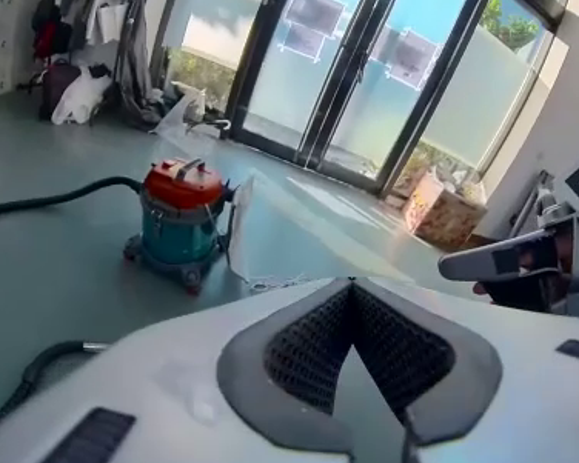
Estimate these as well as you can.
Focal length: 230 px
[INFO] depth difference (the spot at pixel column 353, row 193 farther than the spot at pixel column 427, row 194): 0.4 meters
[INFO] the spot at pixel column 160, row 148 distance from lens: 1.6 meters
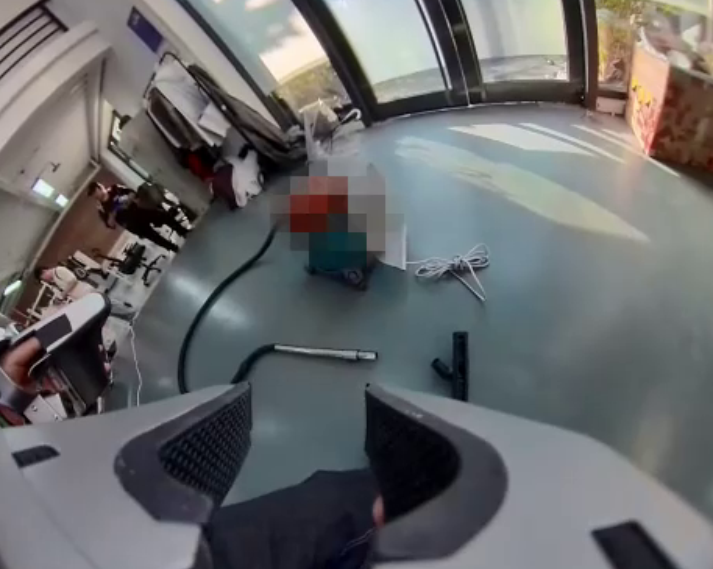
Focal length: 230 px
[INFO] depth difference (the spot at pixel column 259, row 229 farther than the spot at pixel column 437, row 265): 0.7 meters
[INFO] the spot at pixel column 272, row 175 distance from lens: 2.1 meters
